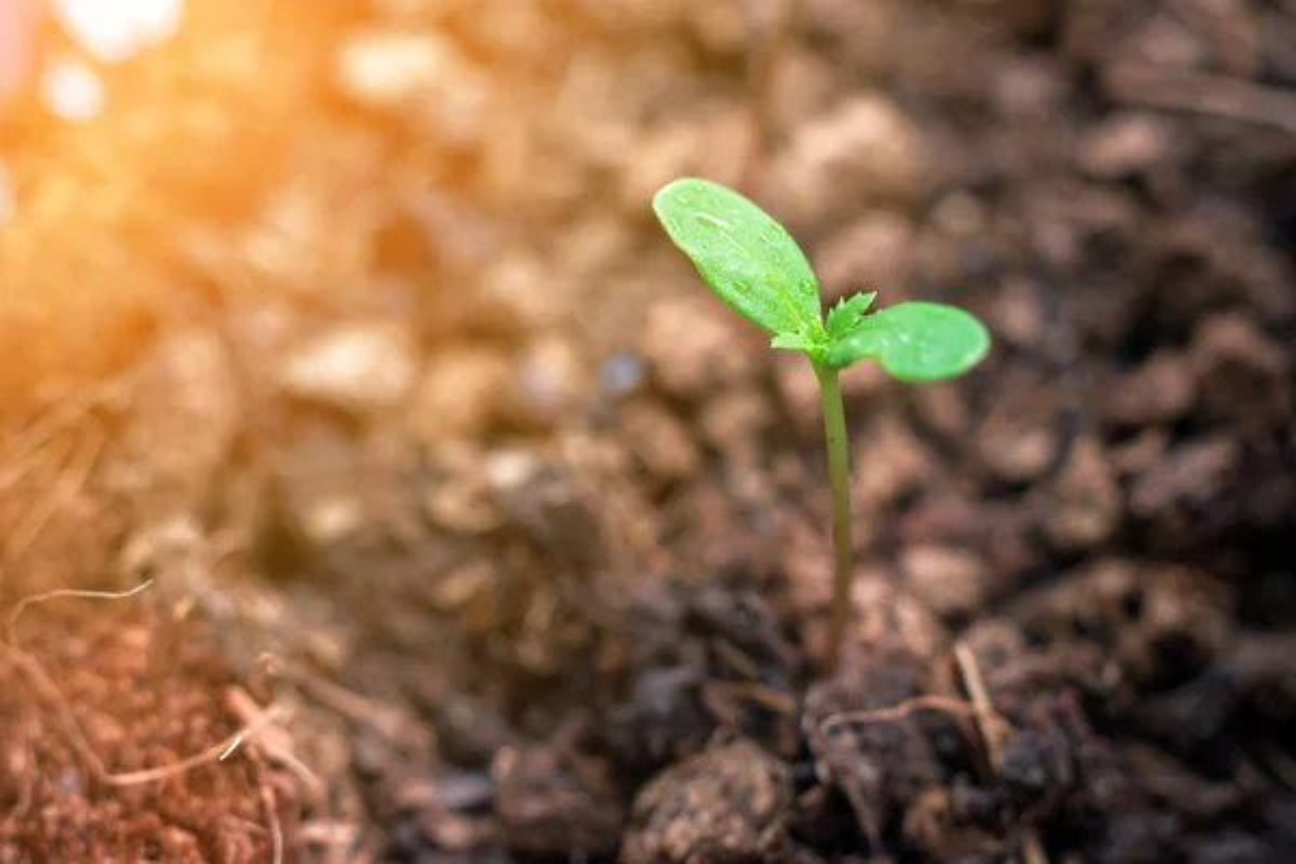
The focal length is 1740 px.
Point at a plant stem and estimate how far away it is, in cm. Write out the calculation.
Position in the image: (837, 508)
Endpoints: (832, 368), (834, 670)
Size in the image = sqrt((834 - 832)**2 + (670 - 368)**2) = 302 px
Physical size ~ 3.5 cm
Depth = focal length * physical size / size in the image = 1740 * 3.5 / 302 = 20.2 cm
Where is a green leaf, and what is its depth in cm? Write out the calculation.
Position in the image: (914, 342)
Endpoints: (828, 346), (988, 340)
Size in the image = sqrt((988 - 828)**2 + (346 - 340)**2) = 160 px
Physical size ~ 1.7 cm
Depth = focal length * physical size / size in the image = 1740 * 1.7 / 160 = 18.5 cm
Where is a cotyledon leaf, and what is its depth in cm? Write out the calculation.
Position in the image: (741, 255)
Endpoints: (668, 184), (819, 329)
Size in the image = sqrt((819 - 668)**2 + (329 - 184)**2) = 209 px
Physical size ~ 2.4 cm
Depth = focal length * physical size / size in the image = 1740 * 2.4 / 209 = 20.0 cm
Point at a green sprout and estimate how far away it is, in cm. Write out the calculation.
Position in the image: (804, 329)
Endpoints: (692, 178), (843, 636)
Size in the image = sqrt((843 - 692)**2 + (636 - 178)**2) = 482 px
Physical size ~ 5.4 cm
Depth = focal length * physical size / size in the image = 1740 * 5.4 / 482 = 19.5 cm
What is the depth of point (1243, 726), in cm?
23.4
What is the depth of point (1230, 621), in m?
0.240
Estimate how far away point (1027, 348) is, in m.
0.267
